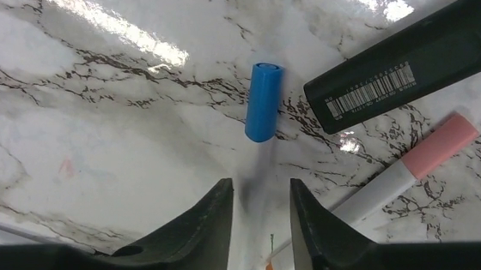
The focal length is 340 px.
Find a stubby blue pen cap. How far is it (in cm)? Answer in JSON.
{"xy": [265, 88], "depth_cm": 13.1}
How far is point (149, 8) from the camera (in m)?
0.13
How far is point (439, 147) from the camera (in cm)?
13.9
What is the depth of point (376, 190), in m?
0.15
